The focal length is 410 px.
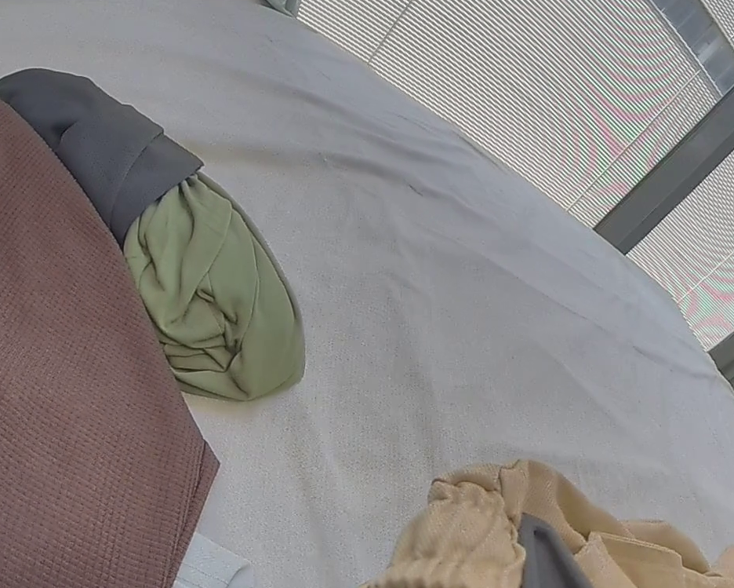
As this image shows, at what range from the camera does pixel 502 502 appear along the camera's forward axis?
7.6cm

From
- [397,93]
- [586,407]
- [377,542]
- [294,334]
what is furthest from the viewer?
[397,93]

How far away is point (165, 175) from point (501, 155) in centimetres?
117.2

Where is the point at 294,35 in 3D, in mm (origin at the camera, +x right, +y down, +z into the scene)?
(-176, -524, 785)

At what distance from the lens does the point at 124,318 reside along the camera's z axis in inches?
7.47

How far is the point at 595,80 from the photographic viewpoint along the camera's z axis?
103.1 centimetres

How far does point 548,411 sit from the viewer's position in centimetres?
34.9

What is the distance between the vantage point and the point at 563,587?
5.6cm

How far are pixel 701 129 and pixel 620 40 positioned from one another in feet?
1.526

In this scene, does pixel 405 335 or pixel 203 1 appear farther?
pixel 203 1

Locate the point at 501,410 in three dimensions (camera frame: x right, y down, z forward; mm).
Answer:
(109, 99, 318)

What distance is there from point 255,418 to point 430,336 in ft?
0.562

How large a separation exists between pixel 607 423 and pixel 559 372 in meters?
0.083

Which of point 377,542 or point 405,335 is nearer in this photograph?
point 377,542

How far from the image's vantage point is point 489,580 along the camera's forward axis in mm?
58

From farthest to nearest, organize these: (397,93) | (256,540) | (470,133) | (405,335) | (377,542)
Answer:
(470,133)
(397,93)
(405,335)
(377,542)
(256,540)

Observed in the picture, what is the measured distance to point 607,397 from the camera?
42.8cm

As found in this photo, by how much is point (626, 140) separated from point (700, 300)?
86.7 cm

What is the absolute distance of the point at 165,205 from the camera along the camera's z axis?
234mm

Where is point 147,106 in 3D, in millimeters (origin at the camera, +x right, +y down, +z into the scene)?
(-202, -162, 343)

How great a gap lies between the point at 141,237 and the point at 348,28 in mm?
1036

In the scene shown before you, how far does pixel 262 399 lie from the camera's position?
23.2 centimetres
